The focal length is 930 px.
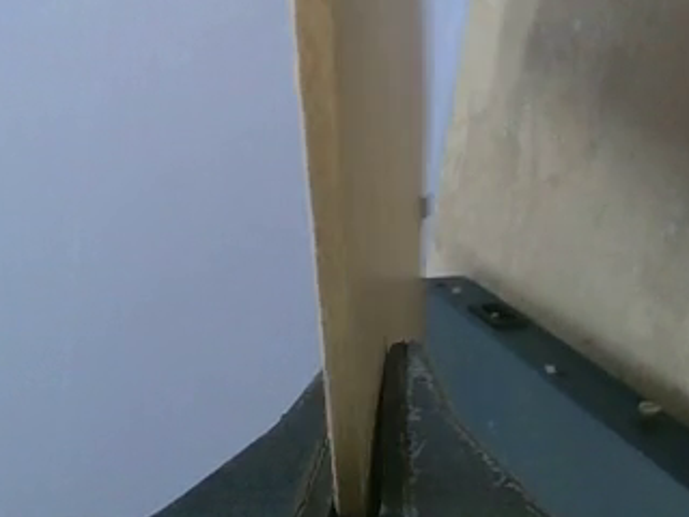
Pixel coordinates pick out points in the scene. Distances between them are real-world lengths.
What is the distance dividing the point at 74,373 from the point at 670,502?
1.326 ft

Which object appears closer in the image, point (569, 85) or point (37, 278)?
point (569, 85)

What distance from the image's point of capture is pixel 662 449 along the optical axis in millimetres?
407

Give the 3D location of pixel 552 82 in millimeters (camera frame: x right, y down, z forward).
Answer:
(120, -101, 521)

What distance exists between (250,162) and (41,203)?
133 millimetres

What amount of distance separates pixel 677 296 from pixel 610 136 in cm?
9.4

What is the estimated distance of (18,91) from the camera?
560 millimetres

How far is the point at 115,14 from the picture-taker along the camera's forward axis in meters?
0.561

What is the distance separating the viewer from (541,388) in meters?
0.470

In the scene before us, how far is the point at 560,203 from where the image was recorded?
0.519 meters

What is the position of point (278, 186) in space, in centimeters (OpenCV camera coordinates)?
(-4.3, -5.0, 64.1)

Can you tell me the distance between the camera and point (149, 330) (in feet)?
2.117

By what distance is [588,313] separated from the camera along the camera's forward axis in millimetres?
498

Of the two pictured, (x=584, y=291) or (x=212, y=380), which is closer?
(x=584, y=291)

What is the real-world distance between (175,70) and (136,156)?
0.197ft

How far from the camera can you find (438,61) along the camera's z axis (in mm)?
639

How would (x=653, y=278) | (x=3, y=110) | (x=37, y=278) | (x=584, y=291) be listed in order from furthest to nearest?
(x=37, y=278), (x=3, y=110), (x=584, y=291), (x=653, y=278)

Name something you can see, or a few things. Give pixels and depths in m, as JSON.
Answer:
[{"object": "mat", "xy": [582, 434], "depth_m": 0.439}]
